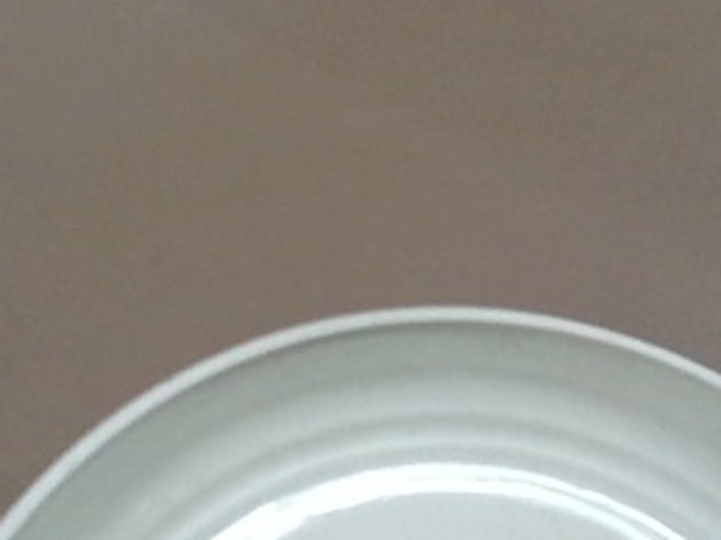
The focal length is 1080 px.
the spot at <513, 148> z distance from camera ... 27.8 cm
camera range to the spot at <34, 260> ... 23.8 cm
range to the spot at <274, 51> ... 28.6 cm
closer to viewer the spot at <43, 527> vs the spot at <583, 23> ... the spot at <43, 527>
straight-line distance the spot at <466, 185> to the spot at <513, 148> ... 1.9 cm
